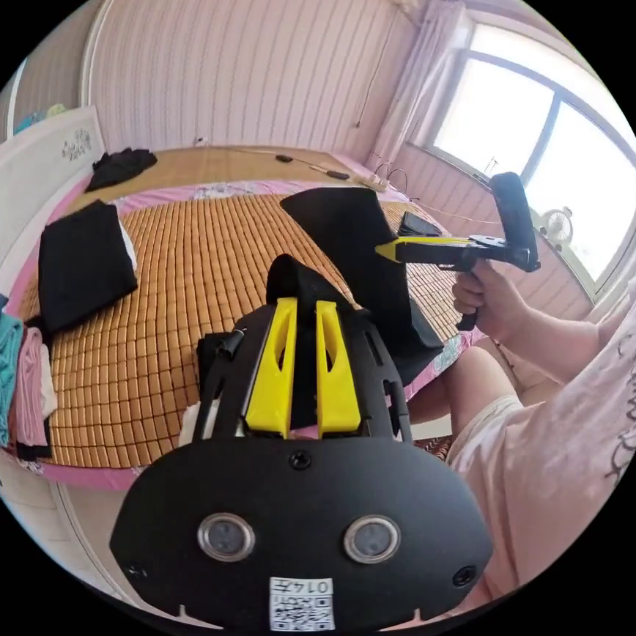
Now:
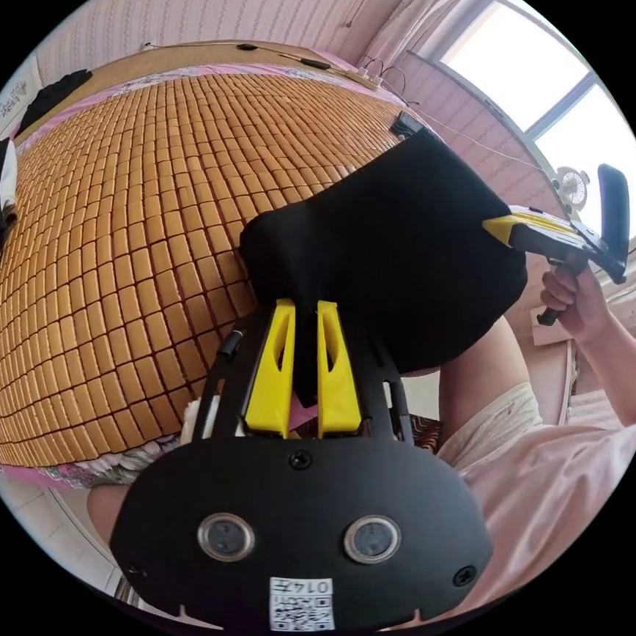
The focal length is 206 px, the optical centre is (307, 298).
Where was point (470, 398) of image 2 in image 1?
[467, 412]
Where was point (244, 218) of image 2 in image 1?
hidden
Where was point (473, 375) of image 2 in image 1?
[468, 398]
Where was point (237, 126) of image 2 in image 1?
[301, 249]
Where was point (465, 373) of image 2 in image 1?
[462, 398]
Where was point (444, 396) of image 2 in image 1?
[452, 419]
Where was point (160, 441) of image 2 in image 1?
hidden
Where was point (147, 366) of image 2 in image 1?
hidden
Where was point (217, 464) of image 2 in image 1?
on the gripper
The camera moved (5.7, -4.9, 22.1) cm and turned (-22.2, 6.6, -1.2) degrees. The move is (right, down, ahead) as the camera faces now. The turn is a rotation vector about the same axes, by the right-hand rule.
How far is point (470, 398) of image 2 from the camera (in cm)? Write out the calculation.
Same point in image 1: (467, 412)
Lens distortion: too large to triangulate
Depth by eye: about 25.3 cm
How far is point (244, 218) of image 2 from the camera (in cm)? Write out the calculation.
Same point in image 1: hidden, so can't triangulate
Depth by eye: about 24.5 cm
